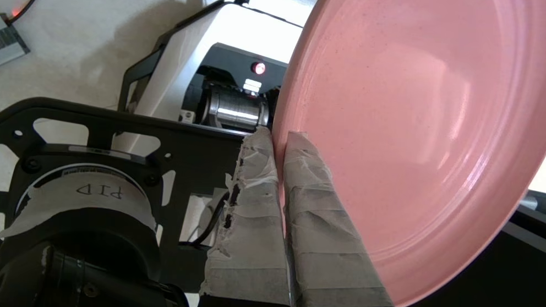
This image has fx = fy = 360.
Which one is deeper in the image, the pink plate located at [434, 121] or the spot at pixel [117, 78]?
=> spot at pixel [117, 78]
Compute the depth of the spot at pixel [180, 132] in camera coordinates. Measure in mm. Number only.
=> 269
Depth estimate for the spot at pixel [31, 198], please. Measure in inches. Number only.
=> 7.9
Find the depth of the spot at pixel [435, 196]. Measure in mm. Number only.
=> 220
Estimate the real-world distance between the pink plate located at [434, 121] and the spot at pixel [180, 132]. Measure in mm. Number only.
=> 172
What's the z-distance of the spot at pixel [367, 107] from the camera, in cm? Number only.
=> 18.0
